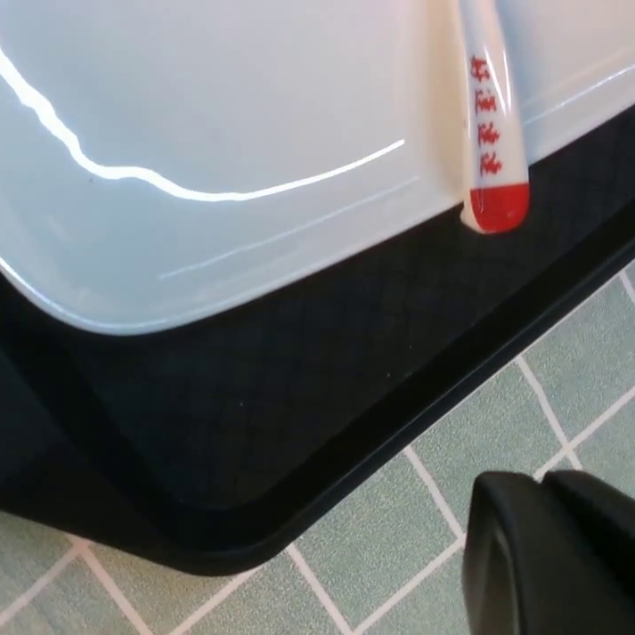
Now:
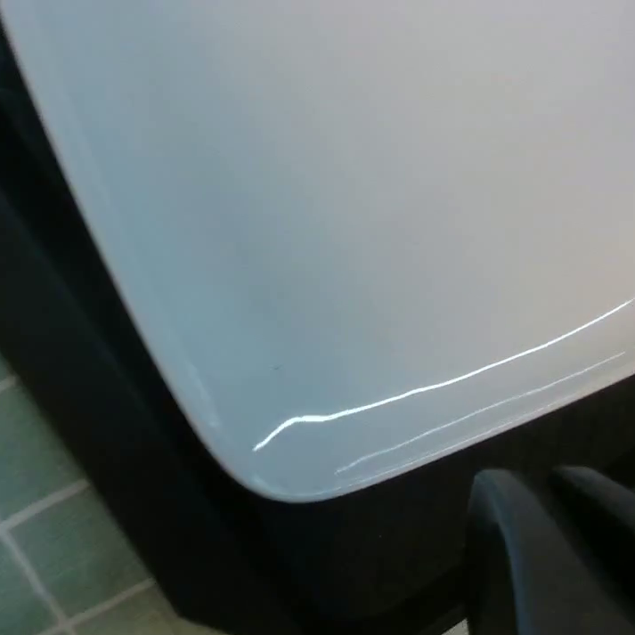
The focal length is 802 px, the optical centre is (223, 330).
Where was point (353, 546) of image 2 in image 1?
[208, 416]
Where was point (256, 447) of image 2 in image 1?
[57, 271]
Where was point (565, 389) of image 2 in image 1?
[437, 198]
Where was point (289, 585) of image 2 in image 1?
[128, 464]
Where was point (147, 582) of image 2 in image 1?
out of view
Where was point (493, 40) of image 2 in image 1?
out of view
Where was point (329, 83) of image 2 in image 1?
out of view
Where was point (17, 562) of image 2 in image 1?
out of view
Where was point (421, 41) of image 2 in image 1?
out of view
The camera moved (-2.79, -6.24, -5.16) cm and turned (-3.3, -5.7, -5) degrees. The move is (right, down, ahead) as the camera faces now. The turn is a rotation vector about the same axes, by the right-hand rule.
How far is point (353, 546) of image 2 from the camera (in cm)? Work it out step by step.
Match in image 1: (208, 416)
Lens distortion: small
Corrected for the turn = (208, 416) rotated by (3.3, 5.7, 5) degrees = (282, 372)
Shift in y = 372 − 546 = -174 px
Pixels from centre = 372 − 330 = 42 px
Depth = (focal length × move down − pixels from centre × move ahead) ÷ shift = (802 × (-6.24) − 42 × (-5.16)) ÷ (-174) = (-5004.48 − (-216.72)) ÷ (-174) = -4787.76 ÷ (-174) = 27.5 cm
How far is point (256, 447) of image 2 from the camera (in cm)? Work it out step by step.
Match in image 1: (57, 271)
Lens distortion: small
Corrected for the turn = (57, 271) rotated by (3.3, 5.7, 5) degrees = (146, 215)
Shift in y = 215 − 447 = -232 px
Pixels from centre = 215 − 330 = -115 px
Depth = (focal length × move down − pixels from centre × move ahead) ÷ shift = (802 × (-6.24) − (-115) × (-5.16)) ÷ (-232) = (-5004.48 − 593.4) ÷ (-232) = -5597.88 ÷ (-232) = 24.1 cm
